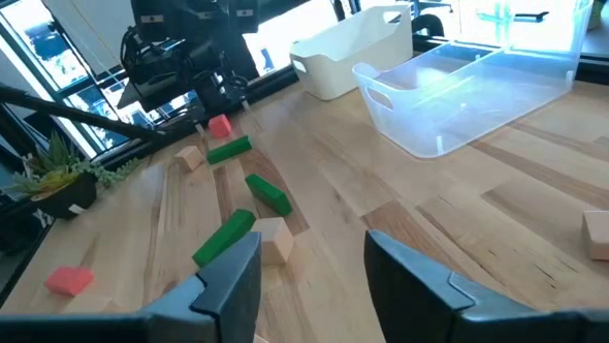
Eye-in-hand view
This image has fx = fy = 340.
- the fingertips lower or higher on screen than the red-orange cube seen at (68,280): higher
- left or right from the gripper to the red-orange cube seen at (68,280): left
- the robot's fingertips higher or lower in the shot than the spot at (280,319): higher
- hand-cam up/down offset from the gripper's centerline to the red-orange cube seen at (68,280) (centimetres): down: 19
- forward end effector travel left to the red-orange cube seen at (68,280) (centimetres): 24
